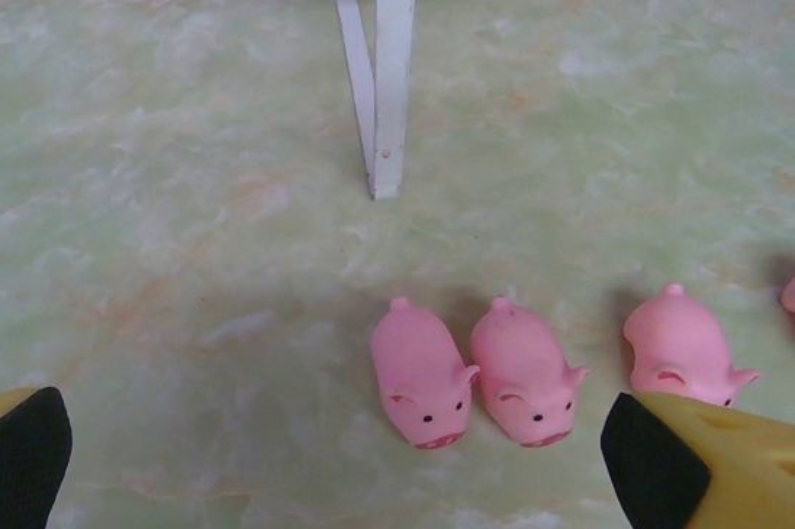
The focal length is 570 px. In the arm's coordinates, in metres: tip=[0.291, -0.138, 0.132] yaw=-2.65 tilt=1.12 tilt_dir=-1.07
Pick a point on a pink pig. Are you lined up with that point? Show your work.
Pink pig: at (422, 373)
Where the gripper would land if it went straight down: (341, 494)
Gap right in the picture ≈ 0.027 m
Gap up in the picture ≈ 0.033 m
Picture right, in the arm's axes = (cos(yaw), sin(yaw)) = (cos(-2.65), sin(-2.65)) = (-0.882, -0.472)
Picture up, in the arm's axes = (-sin(yaw), cos(yaw)) = (0.472, -0.882)
Move = gap right × picture right + gap up × picture up = 0.027 × (-0.882, -0.472) + 0.033 × (0.472, -0.882) = (-0.008, -0.042) m
Goal = tip + move = (0.291, -0.138) + (-0.008, -0.042) = (0.283, -0.180) m
Distance to move = √((-0.008)² + (-0.042)²) = 0.043 m
Lined up (within 0.02 m)? 0.043 ≥ 0.02, so no
